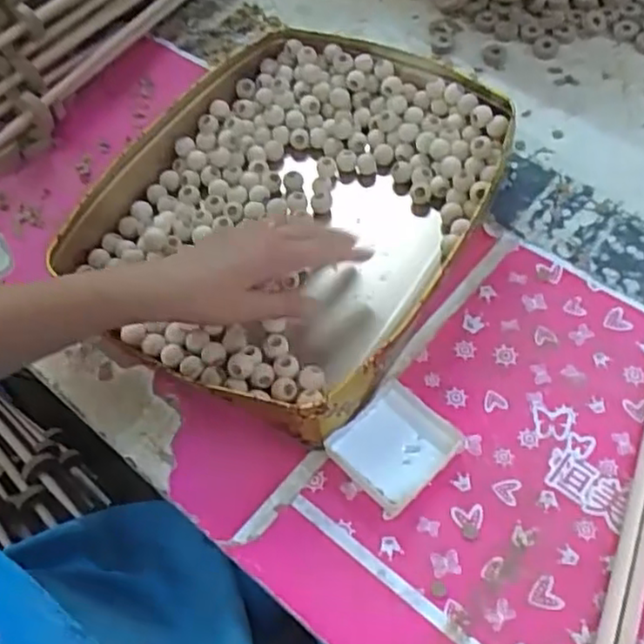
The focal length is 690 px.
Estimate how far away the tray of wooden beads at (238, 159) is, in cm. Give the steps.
Edges: (380, 44), (176, 378)
Real size ≈ 33.8 cm
Apparent size = √((380 − 176)² + (378 − 44)²) = 391 px
Depth = focal length × real size / apparent size = 690 × 33.8 / 391 = 59.6 cm
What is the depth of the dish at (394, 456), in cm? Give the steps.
Edges: (355, 482), (430, 408)
Real size ≈ 7.8 cm
Apparent size = √((430 − 355)² + (482 − 408)²) = 105 px
Depth = focal length × real size / apparent size = 690 × 7.8 / 105 = 51.3 cm
